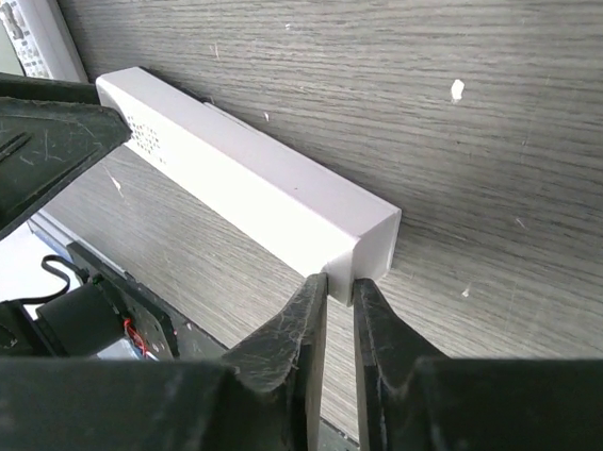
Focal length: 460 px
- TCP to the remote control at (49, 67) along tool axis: 141 millimetres
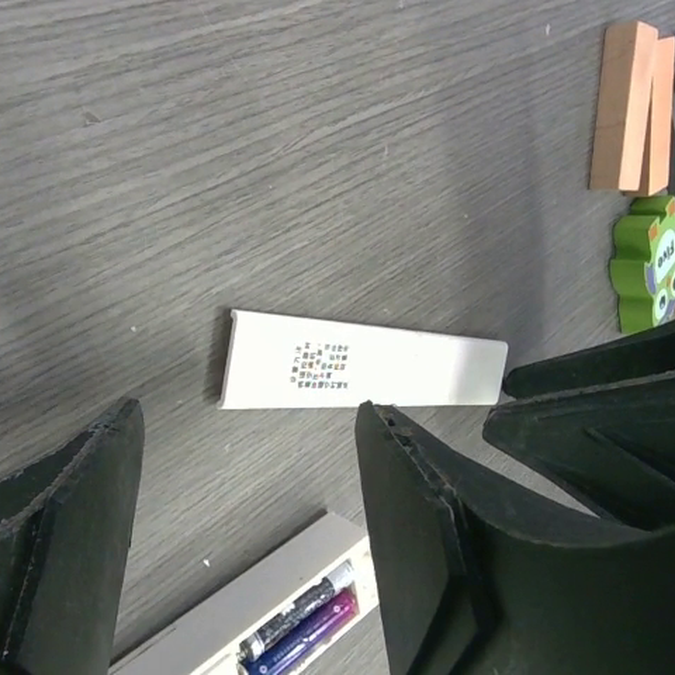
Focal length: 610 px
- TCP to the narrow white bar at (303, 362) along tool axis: 36 millimetres
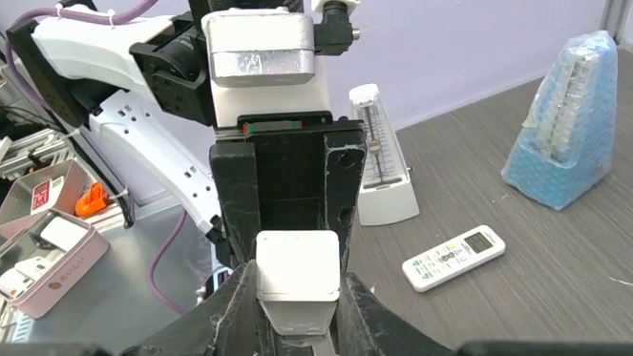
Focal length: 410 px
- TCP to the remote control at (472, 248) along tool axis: 243 millimetres
